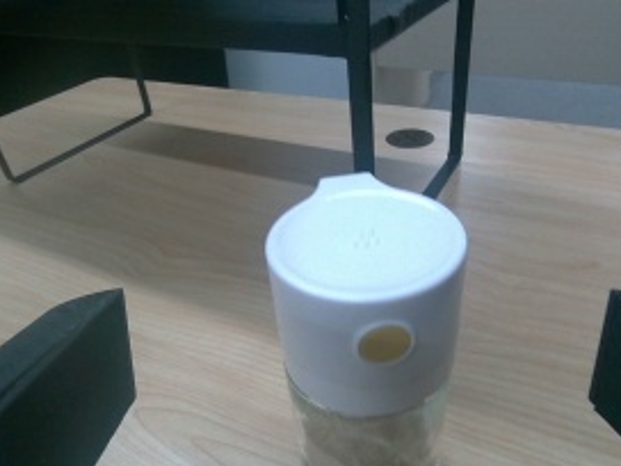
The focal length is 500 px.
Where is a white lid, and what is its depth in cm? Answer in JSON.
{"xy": [366, 352], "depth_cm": 15.3}
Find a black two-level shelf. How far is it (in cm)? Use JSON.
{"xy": [359, 69], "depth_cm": 27.0}
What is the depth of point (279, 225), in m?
0.174
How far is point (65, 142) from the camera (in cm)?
62.1
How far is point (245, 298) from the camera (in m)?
0.366
